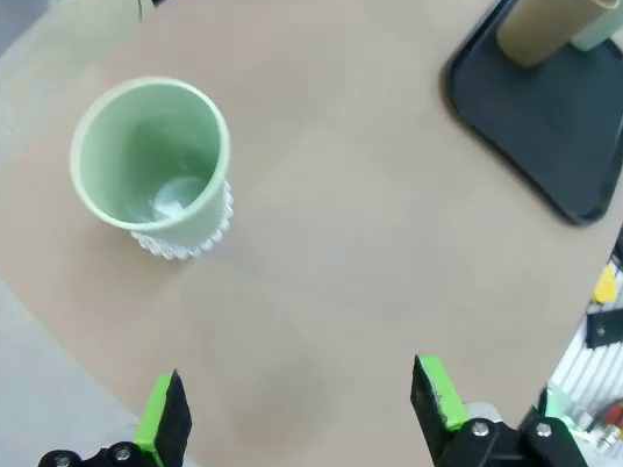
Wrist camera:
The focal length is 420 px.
From the viewpoint of this photo, pixel column 150, row 376 is 338 millimetres away.
Pixel column 190, row 216 has a depth from the camera of 211 millimetres.
Between pixel column 507, row 85 and pixel column 280, row 368, the more distant from the lens is pixel column 507, row 85.
